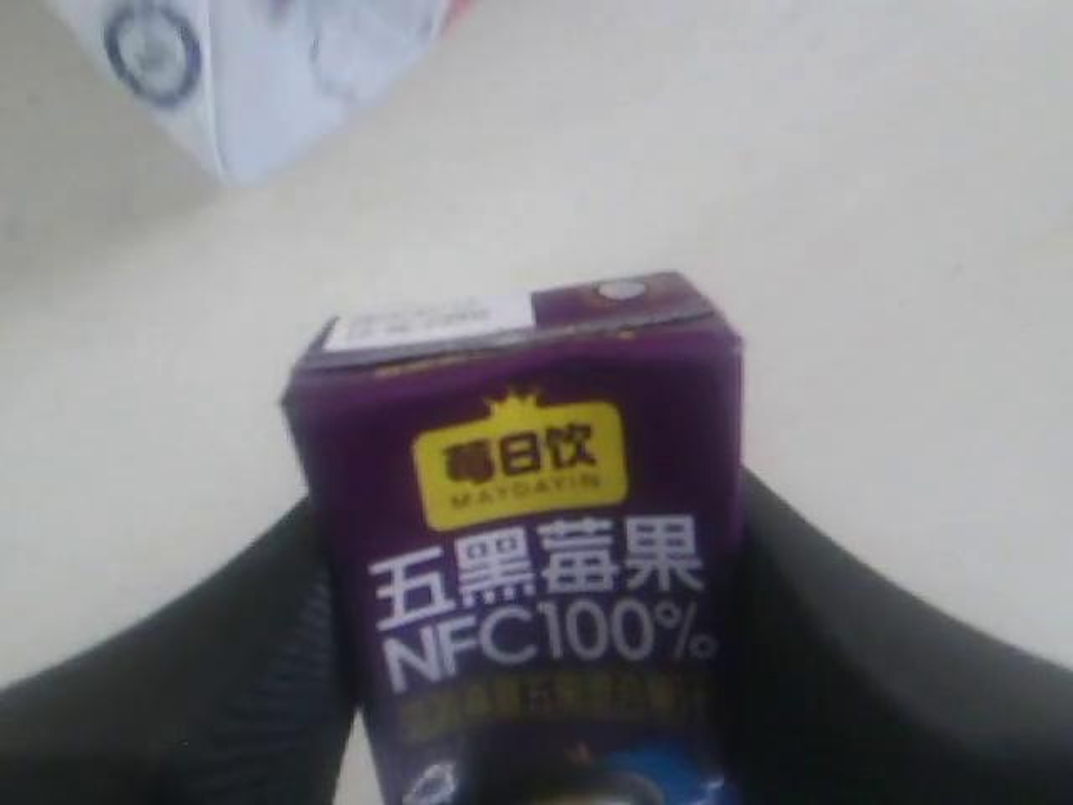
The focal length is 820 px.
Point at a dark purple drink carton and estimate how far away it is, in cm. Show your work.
Pixel: (523, 460)
Opposite edges: (329, 539), (740, 539)
Size in the image = 740 - 329 = 411 px
Real size ≈ 4.7 cm
Distance = focal length · real size / size in the image = 820 · 4.7 / 411 = 9.4 cm
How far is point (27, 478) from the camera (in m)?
0.20
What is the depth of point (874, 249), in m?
0.21
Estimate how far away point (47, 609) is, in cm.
20.6
